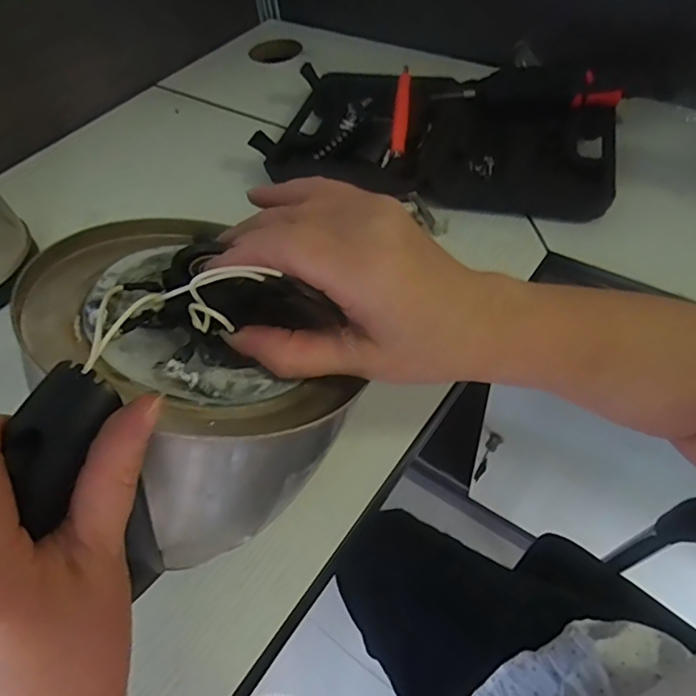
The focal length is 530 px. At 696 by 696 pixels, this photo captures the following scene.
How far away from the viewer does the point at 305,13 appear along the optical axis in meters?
0.873

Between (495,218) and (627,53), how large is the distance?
27.1 cm

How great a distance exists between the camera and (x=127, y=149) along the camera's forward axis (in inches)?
26.00

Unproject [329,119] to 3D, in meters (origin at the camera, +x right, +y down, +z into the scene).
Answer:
(-0.022, -0.271, 0.626)

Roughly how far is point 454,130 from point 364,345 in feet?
1.396

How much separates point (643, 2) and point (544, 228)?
0.275 meters

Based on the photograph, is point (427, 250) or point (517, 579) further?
point (517, 579)

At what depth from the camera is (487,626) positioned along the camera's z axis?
47.5 cm

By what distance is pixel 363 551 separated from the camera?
55.9 cm

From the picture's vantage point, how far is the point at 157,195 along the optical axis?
588 mm

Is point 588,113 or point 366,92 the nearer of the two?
point 588,113

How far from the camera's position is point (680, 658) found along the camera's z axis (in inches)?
16.73

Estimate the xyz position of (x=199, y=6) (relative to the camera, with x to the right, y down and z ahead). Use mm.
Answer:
(-218, -500, 774)

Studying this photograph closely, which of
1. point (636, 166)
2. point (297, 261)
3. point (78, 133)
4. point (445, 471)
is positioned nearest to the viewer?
point (297, 261)

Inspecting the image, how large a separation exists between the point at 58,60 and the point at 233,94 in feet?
0.719

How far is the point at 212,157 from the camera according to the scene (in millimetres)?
607

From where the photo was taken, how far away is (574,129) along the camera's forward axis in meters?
0.543

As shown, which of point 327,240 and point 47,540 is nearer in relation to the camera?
point 47,540

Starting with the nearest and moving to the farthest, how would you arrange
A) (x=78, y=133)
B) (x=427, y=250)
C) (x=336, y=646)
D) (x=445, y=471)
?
1. (x=427, y=250)
2. (x=78, y=133)
3. (x=336, y=646)
4. (x=445, y=471)

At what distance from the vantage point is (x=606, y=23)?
1.901ft

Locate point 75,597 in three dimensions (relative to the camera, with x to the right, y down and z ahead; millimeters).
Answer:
(-78, 71, 151)

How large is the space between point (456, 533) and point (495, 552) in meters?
0.084

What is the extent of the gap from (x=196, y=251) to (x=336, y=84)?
50.0cm
